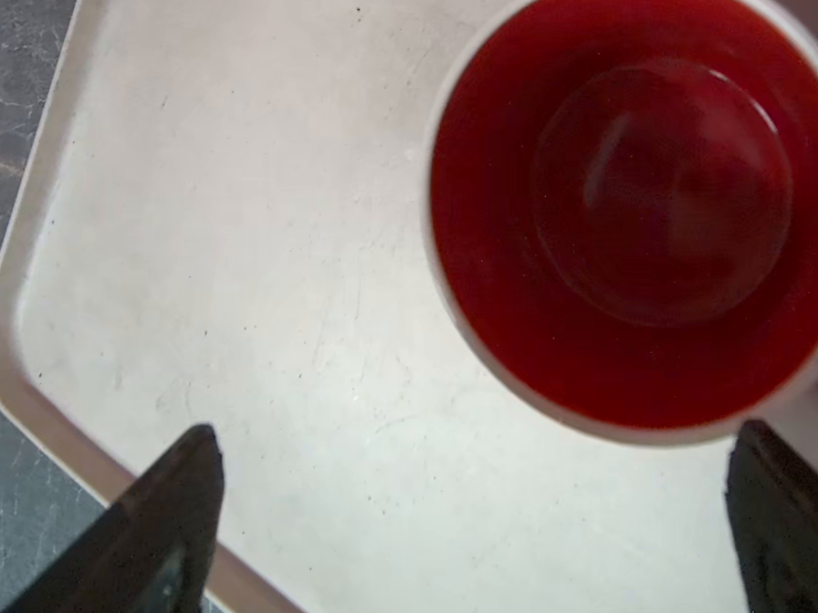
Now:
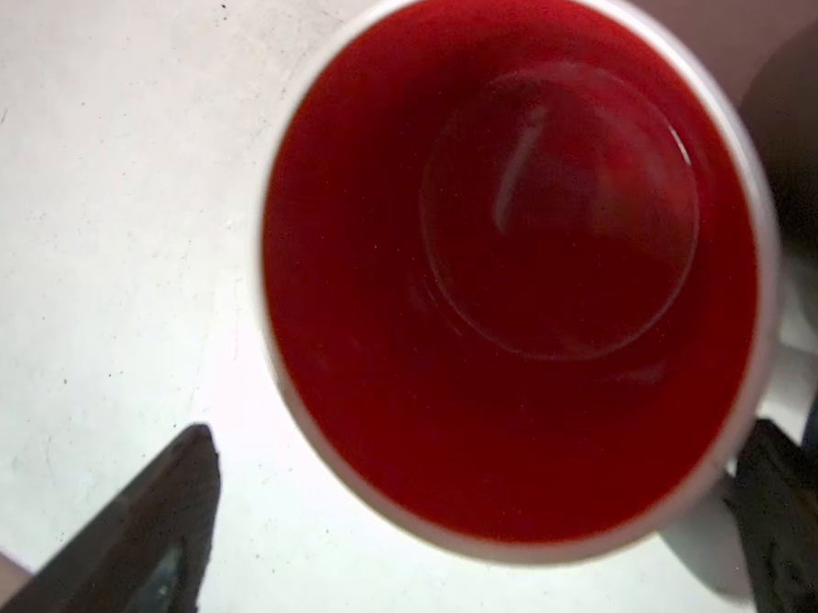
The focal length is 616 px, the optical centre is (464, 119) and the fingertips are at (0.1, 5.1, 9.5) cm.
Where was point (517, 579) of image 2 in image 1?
[609, 531]
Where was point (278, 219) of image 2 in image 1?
[441, 180]
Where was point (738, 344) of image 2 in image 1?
out of view
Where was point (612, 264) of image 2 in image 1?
[709, 239]
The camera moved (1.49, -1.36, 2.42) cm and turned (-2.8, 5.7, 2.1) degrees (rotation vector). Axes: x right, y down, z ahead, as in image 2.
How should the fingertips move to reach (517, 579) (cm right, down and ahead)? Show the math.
Same point in image 1: (609, 531)
Lens distortion: small
Corrected for the turn = (609, 531) rotated by (2.8, -5.7, -2.1) degrees = (556, 477)
Parallax in y = 477 - 579 = -102 px
Pixels from centre = 477 - 119 = 358 px
Depth = (focal length · move down - pixels from centre · move ahead) / parallax = (616 · (-1.36) - 358 · 2.42) / (-102) = (-837.76 - 866.36) / (-102) = -1704.12 / (-102) = 16.7 cm
Right of the camera ≈ 1.4 cm
Down from the camera ≈ 11.7 cm
From the fingertips = (right, down, depth) - fingertips = (1.4, 11.7, 16.7) - (0.1, 5.1, 9.5) = (1.3, 6.6, 7.2) cm
Between the fingers? no
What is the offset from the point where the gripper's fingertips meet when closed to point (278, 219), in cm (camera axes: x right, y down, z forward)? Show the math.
Same point in image 1: (441, 180)
Lens distortion: small
Corrected for the turn = (441, 180) rotated by (2.8, -5.7, -2.1) degrees = (381, 152)
Parallax in x = 381 - 278 = 103 px
Pixels from centre = 381 - 464 = -83 px
Depth = (focal length · move right - pixels from centre · move ahead) / parallax = (616 · 1.49 - (-83) · 2.42) / 103 = (917.84 - (-200.86)) / 103 = 1118.7 / 103 = 10.9 cm
Right of the camera ≈ -3.3 cm
Down from the camera ≈ 1.6 cm
From the fingertips = (right, down, depth) - fingertips = (-3.3, 1.6, 10.9) - (0.1, 5.1, 9.5) = (-3.4, -3.5, 1.4) cm
Between the fingers? no
